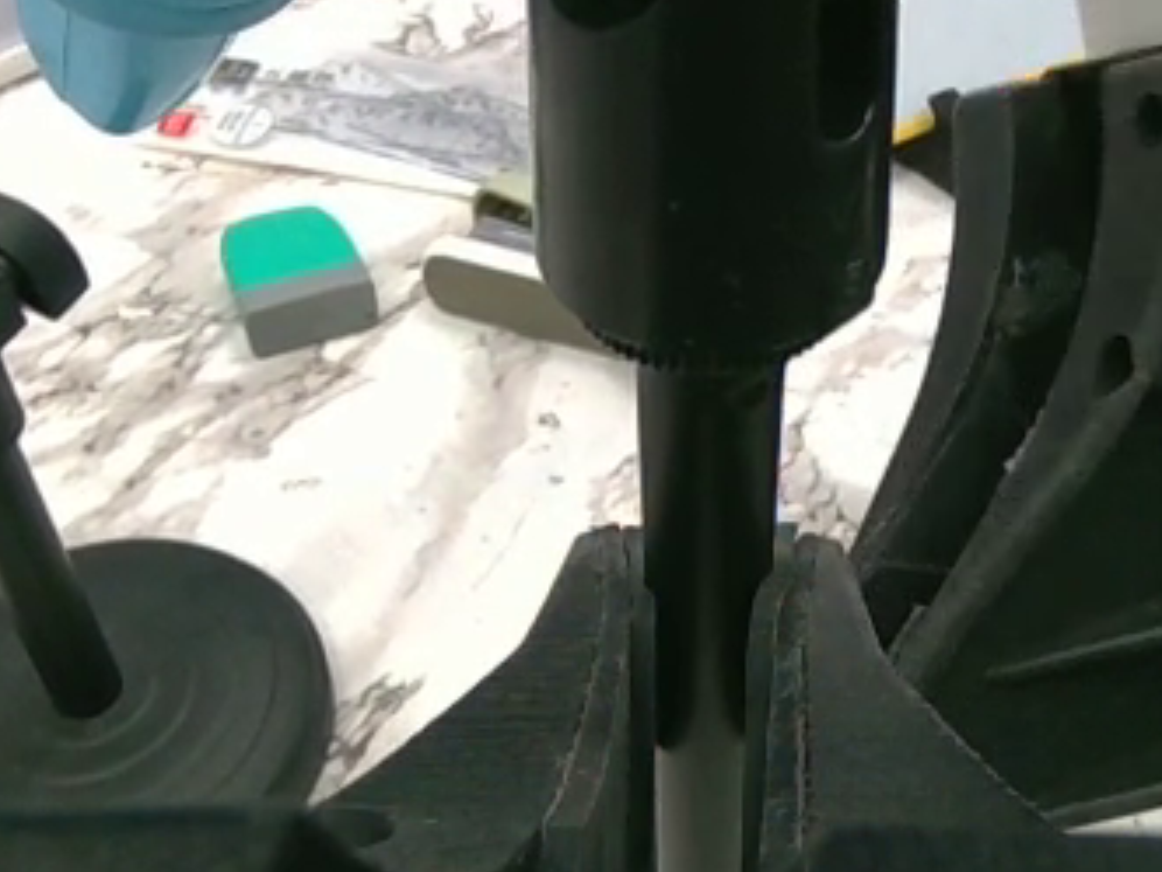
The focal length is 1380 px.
Looking at the green eraser at 302,285, how wide is it, in cm? Format: JSON

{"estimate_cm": 4.1}

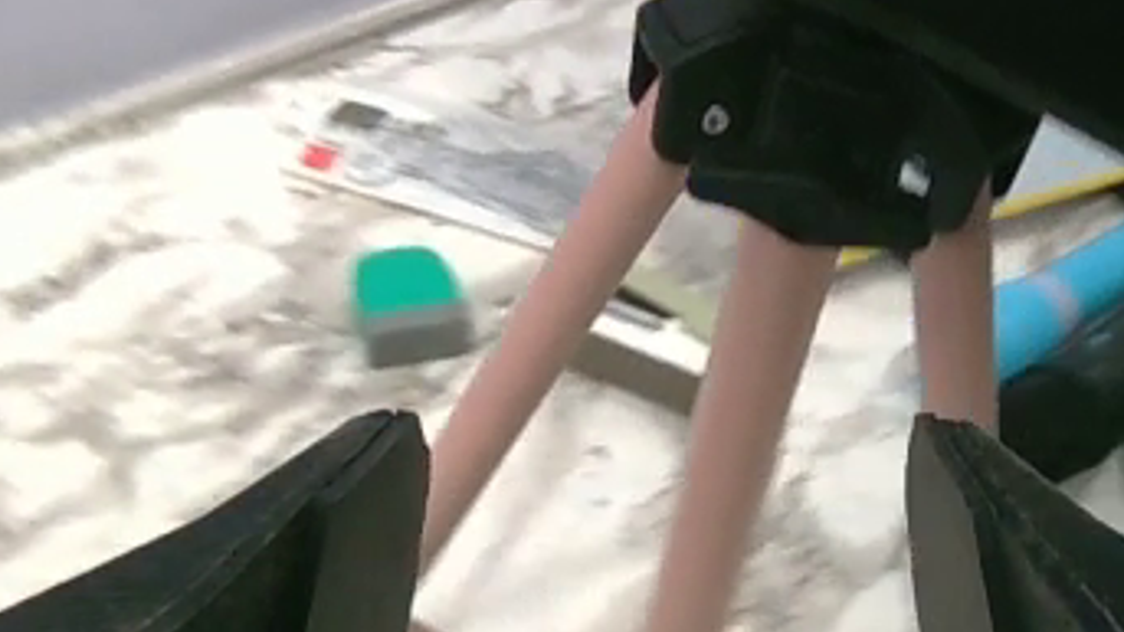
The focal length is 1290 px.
Looking at the small green eraser at 407,296, how wide is it, in cm? Format: JSON

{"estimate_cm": 4.4}

